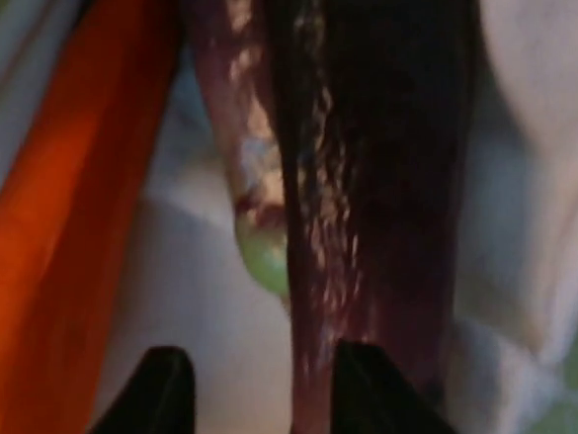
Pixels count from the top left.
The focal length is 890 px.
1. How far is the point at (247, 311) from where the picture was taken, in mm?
214 millimetres.
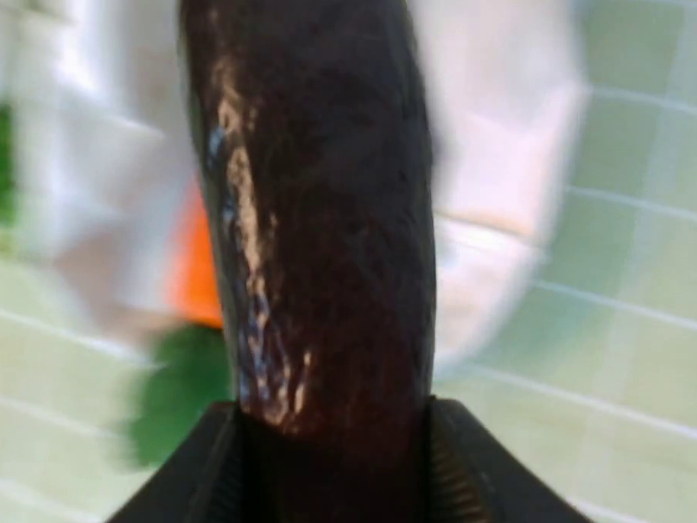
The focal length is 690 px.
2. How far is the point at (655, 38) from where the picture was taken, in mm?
276 millimetres.
